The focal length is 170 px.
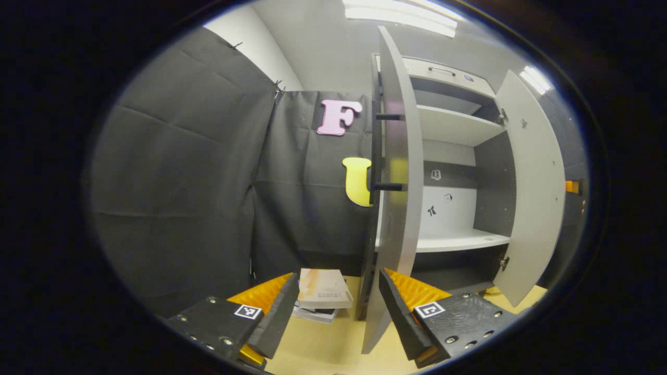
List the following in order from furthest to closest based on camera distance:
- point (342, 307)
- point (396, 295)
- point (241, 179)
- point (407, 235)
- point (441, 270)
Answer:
point (241, 179), point (441, 270), point (342, 307), point (407, 235), point (396, 295)

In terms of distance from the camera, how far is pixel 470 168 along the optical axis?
23.41 inches

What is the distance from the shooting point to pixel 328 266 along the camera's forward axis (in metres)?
0.880

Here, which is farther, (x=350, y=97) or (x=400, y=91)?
(x=350, y=97)

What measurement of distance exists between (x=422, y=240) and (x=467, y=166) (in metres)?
0.490

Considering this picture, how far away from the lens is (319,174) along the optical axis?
90.6 cm

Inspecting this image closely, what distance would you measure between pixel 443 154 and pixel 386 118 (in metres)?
0.625

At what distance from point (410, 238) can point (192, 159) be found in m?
0.788

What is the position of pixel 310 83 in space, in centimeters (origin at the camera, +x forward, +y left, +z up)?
(234.4, 41.1, 211.8)

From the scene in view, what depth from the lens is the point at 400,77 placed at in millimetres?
150

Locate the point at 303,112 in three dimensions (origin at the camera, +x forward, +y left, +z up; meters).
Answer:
(1.019, 0.207, 0.602)

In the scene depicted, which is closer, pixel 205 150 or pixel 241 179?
pixel 205 150

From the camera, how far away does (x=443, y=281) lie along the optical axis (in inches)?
17.11

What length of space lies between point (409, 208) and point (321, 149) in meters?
0.865

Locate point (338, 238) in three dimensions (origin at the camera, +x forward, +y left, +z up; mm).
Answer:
(867, -28, -296)

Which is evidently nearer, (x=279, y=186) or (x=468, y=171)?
(x=468, y=171)

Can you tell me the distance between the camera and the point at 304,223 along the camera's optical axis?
0.879 meters

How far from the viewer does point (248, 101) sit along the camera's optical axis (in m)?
0.790

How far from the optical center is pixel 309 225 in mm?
878

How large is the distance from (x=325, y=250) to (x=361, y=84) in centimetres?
280.5

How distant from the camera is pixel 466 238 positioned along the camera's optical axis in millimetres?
434

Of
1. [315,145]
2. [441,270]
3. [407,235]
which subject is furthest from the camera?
[315,145]

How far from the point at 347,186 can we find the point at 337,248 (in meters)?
0.391
